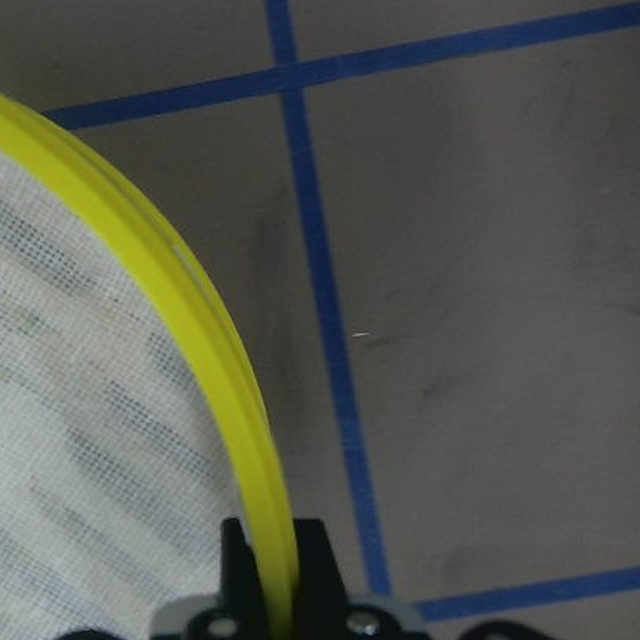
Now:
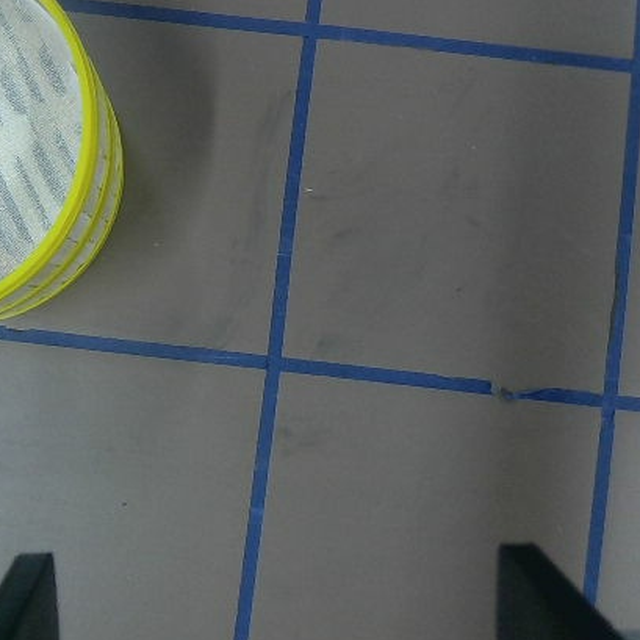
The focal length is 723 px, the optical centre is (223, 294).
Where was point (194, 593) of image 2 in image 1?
out of view
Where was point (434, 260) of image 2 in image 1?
[592, 388]
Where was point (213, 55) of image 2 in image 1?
[147, 165]
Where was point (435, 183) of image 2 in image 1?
[561, 265]
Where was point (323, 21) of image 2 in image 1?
[303, 56]
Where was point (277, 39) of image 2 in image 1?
[240, 109]
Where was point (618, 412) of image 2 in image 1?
out of view
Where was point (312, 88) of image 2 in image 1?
[319, 171]
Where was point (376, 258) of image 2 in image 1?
[499, 412]
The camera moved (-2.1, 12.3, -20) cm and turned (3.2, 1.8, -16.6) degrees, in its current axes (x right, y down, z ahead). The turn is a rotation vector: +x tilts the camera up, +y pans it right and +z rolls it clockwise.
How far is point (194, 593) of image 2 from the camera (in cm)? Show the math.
Match in image 1: out of view, so can't triangulate
Depth ≈ 50.1 cm
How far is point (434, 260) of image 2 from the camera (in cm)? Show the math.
Match in image 1: (592, 388)
Lens distortion: small
Corrected for the turn = (592, 388) rotated by (-3.2, -1.8, 16.6) degrees = (521, 526)
Parallax in y = 526 - 260 = 266 px
Pixels from centre = 526 - 294 = 232 px
Depth = (focal length × move down - pixels from centre × move ahead) / parallax = (723 × 12.3 - 232 × (-20)) / 266 = (8892.9 - (-4640)) / 266 = 13532.9 / 266 = 50.9 cm
